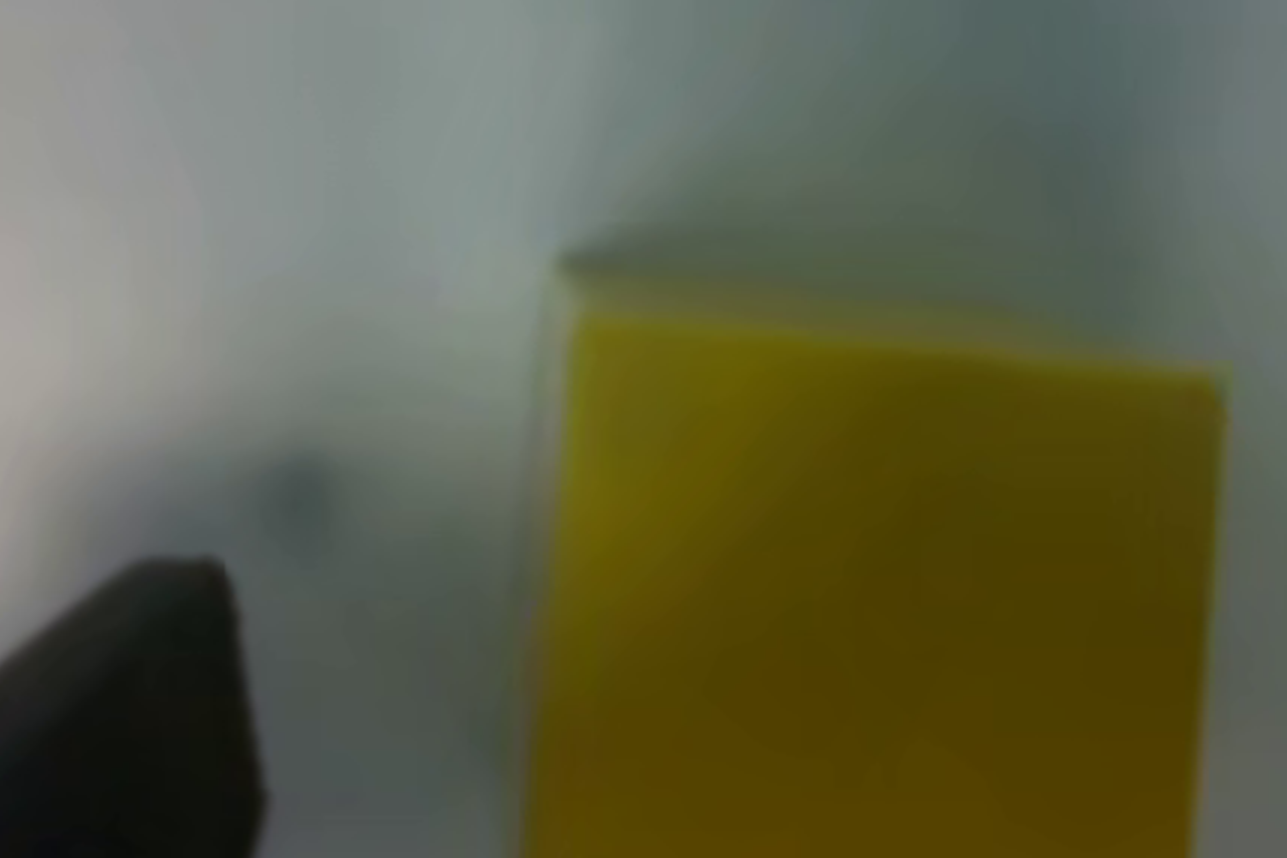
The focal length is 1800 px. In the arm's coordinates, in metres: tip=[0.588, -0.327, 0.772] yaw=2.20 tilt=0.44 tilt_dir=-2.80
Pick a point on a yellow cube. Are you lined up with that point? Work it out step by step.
Yellow cube: pixel (877, 601)
Going straight down, the gripper lands at: (865, 643)
Error right in the image: about -0.003 m
Error up in the image: about 0.007 m
Image right, in the arm's axes = (cos(yaw), sin(yaw)) = (cos(2.20), sin(2.20)) = (-0.589, 0.808)
Image up, in the arm's axes = (-sin(yaw), cos(yaw)) = (-0.808, -0.589)
Move = error right * image right + error up * image up = -0.003 * (-0.589, 0.808) + 0.007 * (-0.808, -0.589) = (-0.004, -0.007) m
New position = tip + move = (0.588, -0.327) + (-0.004, -0.007) = (0.584, -0.334) m
Length of the move = sqrt((-0.004)^2 + (-0.007)^2) = 0.008 m
Lined up (within 0.02 m)? 0.008 < 0.02, so yes
